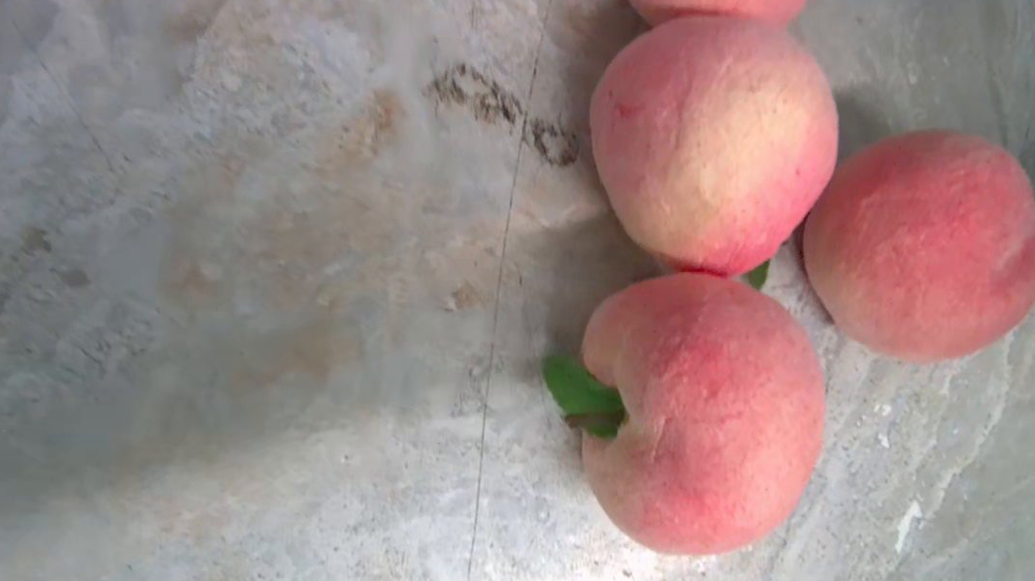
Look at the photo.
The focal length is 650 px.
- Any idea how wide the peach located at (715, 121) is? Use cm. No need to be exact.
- ~7 centimetres
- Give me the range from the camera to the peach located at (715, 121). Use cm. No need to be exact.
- ~18 centimetres
